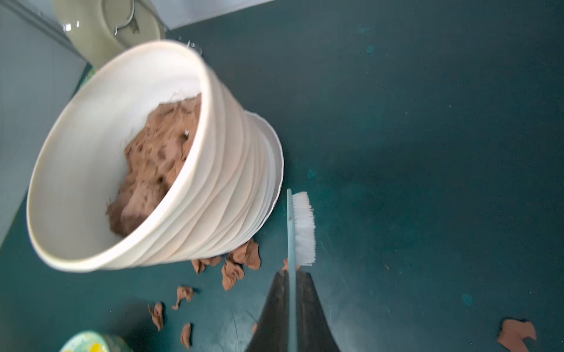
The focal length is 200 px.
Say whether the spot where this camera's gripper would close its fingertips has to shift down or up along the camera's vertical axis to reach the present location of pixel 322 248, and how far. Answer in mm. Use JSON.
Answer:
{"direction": "down", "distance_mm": 42}

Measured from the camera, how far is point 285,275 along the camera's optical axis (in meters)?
0.088

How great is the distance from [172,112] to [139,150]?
0.199ft

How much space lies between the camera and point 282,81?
0.371 meters

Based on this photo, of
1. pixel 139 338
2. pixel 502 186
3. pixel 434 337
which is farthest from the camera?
pixel 139 338

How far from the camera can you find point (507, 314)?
19.1 centimetres

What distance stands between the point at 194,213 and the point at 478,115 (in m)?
0.351

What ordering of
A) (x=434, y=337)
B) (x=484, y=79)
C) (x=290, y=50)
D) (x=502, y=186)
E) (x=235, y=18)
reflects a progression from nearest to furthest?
(x=434, y=337) → (x=502, y=186) → (x=484, y=79) → (x=290, y=50) → (x=235, y=18)

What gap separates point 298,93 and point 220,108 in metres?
0.221

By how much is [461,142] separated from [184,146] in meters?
0.338

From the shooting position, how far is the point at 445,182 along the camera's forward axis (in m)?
0.241

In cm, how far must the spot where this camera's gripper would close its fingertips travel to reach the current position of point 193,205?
10.0

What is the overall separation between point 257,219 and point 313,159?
0.118 m

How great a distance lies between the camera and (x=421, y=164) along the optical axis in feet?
0.838

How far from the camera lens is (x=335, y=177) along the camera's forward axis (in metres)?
0.282

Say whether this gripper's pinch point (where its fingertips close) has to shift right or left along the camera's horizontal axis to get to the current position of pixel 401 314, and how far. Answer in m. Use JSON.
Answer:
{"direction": "right", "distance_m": 0.125}

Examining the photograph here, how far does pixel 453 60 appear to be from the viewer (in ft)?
0.939

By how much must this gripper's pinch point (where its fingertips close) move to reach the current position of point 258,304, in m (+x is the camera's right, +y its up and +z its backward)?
(-0.035, -0.110, -0.164)

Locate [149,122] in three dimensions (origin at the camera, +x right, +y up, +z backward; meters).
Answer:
(-0.181, 0.063, -0.264)

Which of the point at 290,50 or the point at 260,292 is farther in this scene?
the point at 290,50

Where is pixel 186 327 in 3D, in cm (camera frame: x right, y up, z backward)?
(-13.8, -20.1, -27.6)

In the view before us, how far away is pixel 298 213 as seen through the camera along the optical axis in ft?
0.373

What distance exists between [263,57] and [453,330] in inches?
18.72

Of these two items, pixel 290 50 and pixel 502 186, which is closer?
pixel 502 186

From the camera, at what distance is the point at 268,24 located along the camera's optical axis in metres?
0.437

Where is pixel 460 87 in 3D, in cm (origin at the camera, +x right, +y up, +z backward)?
(24.1, 10.9, -27.2)
